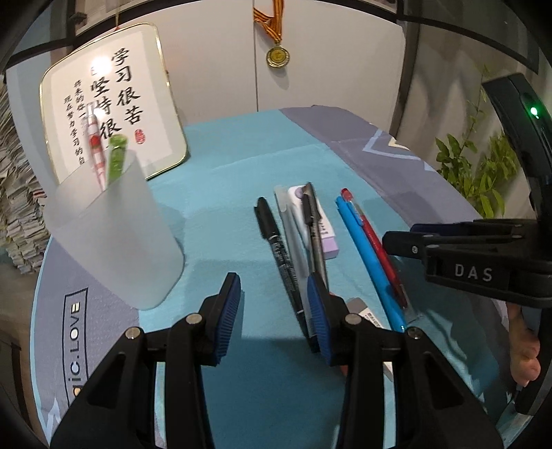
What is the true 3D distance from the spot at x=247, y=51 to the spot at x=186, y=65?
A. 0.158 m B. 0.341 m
A
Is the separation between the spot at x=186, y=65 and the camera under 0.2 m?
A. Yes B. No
B
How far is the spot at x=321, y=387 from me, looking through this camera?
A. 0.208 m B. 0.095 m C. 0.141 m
B
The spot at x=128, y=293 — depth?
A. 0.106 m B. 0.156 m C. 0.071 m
A
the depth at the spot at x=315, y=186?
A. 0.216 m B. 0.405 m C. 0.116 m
A
